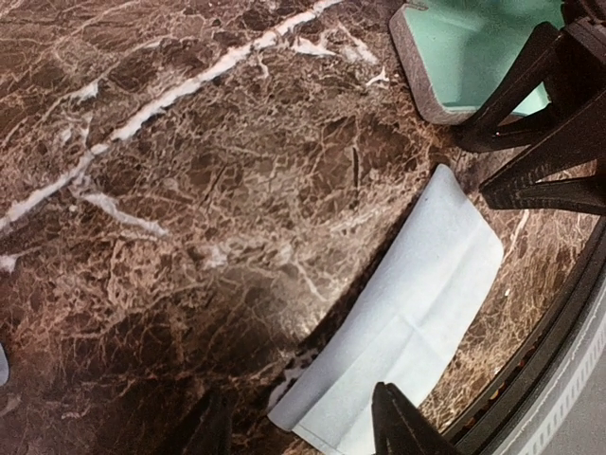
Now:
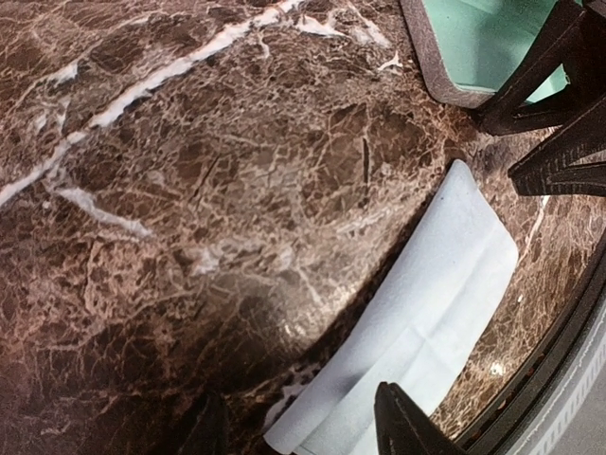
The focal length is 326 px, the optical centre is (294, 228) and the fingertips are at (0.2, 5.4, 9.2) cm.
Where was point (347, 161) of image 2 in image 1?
[339, 168]
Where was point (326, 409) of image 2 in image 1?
[323, 391]
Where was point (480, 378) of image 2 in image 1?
[471, 368]
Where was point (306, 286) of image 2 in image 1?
[304, 279]
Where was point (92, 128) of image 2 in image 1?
[113, 141]
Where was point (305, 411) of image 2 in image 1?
[304, 393]
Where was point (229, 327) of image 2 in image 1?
[236, 315]
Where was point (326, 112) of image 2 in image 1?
[319, 125]
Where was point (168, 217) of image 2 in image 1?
[182, 218]
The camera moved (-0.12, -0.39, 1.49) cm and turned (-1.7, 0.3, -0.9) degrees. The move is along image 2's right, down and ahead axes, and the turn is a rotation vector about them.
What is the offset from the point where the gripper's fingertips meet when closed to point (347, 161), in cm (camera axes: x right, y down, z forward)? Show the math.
Match in image 1: (339, 168)
Lens distortion: small
Corrected for the turn = (339, 168) rotated by (1.7, -0.3, 0.9) degrees = (339, 159)
Parallax in x = 339 - 347 = -8 px, too small to triangulate
Depth by eye ≈ 11.5 cm
Right of the camera = (x - centre x) × depth / focal length = (347 - 294) × 11.5 / 326 = 1.9 cm
Down from the camera = (y - centre y) × depth / focal length = (161 - 228) × 11.5 / 326 = -2.4 cm
From the fingertips = (right, down, depth) - fingertips = (1.9, -2.4, 11.5) - (0.2, 5.4, 9.2) = (1.7, -7.8, 2.3) cm
Would the fingertips close on that exact spot? no
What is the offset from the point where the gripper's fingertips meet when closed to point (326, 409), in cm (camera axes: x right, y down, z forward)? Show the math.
Match in image 1: (323, 391)
Lens distortion: too large to triangulate
Depth by eye ≈ 9.9 cm
Right of the camera ≈ 1.1 cm
Down from the camera ≈ 6.2 cm
From the fingertips = (right, down, depth) - fingertips = (1.1, 6.2, 9.9) - (0.2, 5.4, 9.2) = (0.9, 0.8, 0.7) cm
Would the fingertips close on that exact spot? yes
